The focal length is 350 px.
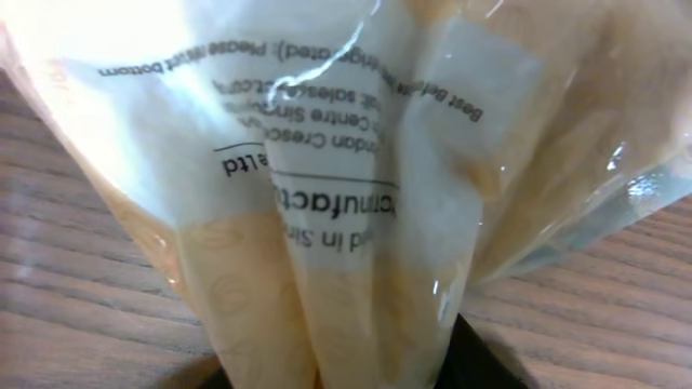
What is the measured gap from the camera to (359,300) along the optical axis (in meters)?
0.07

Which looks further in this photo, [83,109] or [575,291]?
[575,291]

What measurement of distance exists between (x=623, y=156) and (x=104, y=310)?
0.471 ft

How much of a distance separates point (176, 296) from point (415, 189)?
0.07 meters

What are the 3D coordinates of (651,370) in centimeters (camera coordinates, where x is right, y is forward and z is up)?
(10.1, 11.6, -5.9)

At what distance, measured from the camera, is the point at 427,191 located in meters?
0.08

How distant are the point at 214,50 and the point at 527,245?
90 millimetres

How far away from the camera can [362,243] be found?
0.225 ft

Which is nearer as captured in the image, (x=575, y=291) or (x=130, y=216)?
(x=130, y=216)

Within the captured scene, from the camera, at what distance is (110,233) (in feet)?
0.29

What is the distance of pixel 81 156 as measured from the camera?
0.250ft

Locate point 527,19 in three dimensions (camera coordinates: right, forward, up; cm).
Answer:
(4.1, 8.1, 4.1)

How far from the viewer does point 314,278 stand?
0.07 m

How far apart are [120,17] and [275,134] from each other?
0.142 ft

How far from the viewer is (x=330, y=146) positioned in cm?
6.6

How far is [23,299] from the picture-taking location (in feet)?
0.30

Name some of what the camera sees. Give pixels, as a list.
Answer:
- clear packet (357, 161)
